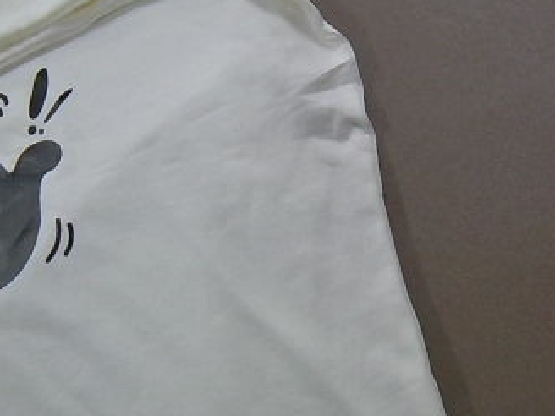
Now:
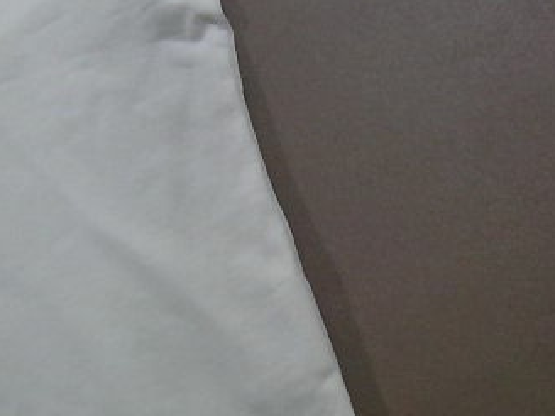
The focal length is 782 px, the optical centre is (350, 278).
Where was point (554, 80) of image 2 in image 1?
out of view
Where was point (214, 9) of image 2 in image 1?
[359, 113]
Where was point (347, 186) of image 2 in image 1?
[475, 295]
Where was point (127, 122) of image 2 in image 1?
[277, 213]
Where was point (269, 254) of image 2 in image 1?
[402, 353]
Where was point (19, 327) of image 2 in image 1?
[177, 391]
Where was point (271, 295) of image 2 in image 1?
[402, 391]
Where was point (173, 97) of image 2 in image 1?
[319, 193]
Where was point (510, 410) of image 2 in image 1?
out of view
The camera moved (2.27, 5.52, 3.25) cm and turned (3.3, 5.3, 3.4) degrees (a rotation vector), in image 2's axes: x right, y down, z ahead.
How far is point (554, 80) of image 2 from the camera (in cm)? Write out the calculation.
Match in image 1: out of view, so can't triangulate
Depth by eye ~ 27.3 cm
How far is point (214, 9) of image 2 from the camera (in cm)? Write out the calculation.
Match in image 1: (359, 113)
Lens distortion: small
Without the rotation = (359, 113) rotated by (-3.3, -5.3, -3.4) degrees = (278, 161)
Shift in y = 161 - 9 = 152 px
Pixels from centre = 161 - 278 = -117 px
Depth = (focal length * move down - pixels from centre * move ahead) / shift = (782 * 5.52 - (-117) * 3.25) / 152 = (4316.64 - (-380.25)) / 152 = 4696.89 / 152 = 30.9 cm
